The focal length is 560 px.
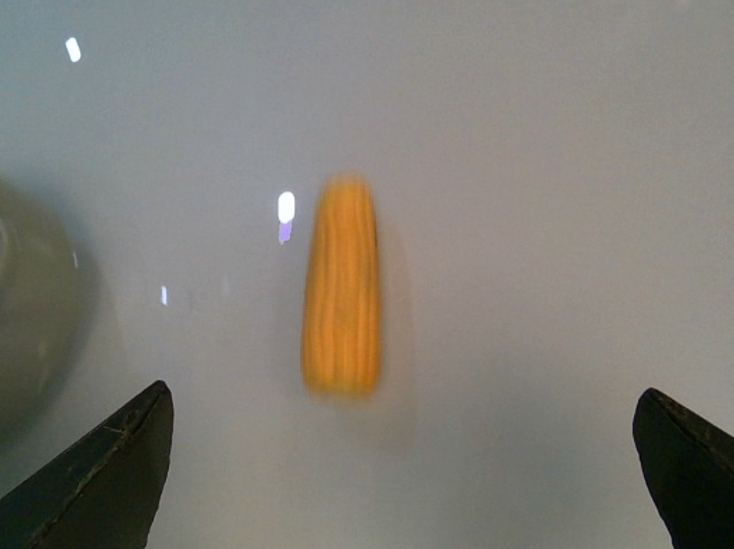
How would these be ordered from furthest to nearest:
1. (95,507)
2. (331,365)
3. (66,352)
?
(66,352) > (331,365) > (95,507)

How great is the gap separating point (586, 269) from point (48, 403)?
38.6cm

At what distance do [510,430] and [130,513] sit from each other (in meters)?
0.277

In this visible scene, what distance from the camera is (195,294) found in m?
0.402

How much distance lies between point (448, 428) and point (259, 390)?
12.4 cm

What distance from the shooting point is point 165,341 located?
1.299 feet

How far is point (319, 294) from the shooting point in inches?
12.65

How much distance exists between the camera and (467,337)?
0.347m

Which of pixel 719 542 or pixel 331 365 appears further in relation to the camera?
pixel 331 365

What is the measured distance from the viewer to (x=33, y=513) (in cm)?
6.6

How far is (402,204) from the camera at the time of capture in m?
0.382

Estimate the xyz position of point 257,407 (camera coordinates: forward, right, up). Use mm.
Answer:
(364, -72, -87)

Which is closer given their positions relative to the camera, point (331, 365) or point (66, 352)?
point (331, 365)

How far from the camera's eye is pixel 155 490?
0.091m

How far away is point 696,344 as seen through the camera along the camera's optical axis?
1.059 feet

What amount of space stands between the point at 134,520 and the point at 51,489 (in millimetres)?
18

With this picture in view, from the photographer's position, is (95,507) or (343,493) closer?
(95,507)

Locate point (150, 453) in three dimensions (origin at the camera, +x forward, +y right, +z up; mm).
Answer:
(88, -35, -29)

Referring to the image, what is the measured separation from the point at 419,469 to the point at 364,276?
119 millimetres

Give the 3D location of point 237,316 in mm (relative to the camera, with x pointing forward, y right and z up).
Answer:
(388, -90, -29)

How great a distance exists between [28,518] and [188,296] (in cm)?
34.9

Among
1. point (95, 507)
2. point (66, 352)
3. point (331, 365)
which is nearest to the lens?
point (95, 507)

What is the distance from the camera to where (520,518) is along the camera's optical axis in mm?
312
